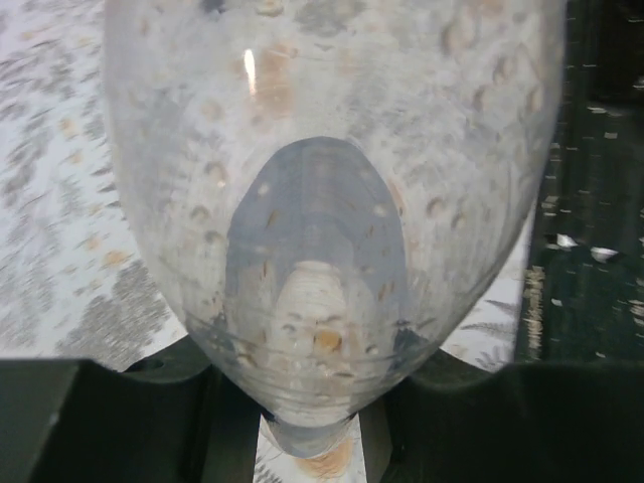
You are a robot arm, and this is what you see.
Guess how far the surface at column 54, row 338 is from the lens. No need to be exact. Answer: Approximately 0.32 meters
Which is farther from the spot the photo was taken from, the surface at column 68, row 303 or the surface at column 465, row 342? Answer: The surface at column 68, row 303
What is the distance between the camera and the surface at column 134, row 366? No need to be exact. Answer: Approximately 0.08 meters
